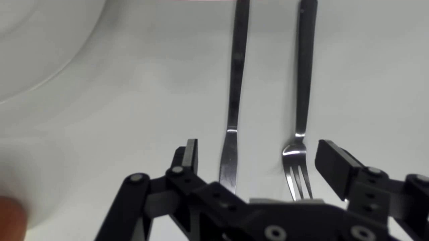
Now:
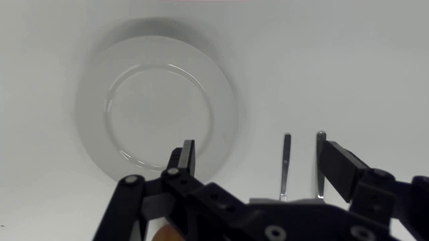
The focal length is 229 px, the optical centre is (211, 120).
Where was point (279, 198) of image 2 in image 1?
[225, 141]
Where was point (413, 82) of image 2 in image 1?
out of view
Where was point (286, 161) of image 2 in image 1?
[239, 62]
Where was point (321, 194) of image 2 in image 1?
[302, 131]
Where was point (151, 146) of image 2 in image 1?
out of view
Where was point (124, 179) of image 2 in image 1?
on the gripper
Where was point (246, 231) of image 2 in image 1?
on the gripper
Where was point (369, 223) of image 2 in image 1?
on the gripper
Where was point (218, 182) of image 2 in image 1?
[96, 105]
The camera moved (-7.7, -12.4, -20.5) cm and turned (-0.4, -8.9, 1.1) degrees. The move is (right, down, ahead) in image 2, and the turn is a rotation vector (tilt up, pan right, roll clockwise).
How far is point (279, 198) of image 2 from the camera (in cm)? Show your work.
Match in image 1: (225, 141)
Lens distortion: small
Corrected for the turn = (225, 141) rotated by (0.4, 8.9, -1.1) degrees = (262, 139)
Parallax in y = 139 - 198 = -59 px
Pixels from centre = 139 - 120 = 19 px
Depth = (focal length * move down - pixels from centre * move ahead) / parallax = (229 * (-12.4) - 19 * (-20.5)) / (-59) = (-2839.6 - (-389.5)) / (-59) = -2450.1 / (-59) = 41.5 cm
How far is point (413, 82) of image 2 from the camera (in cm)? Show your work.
Match in image 1: out of view, so can't triangulate
Depth by eye: about 36.2 cm
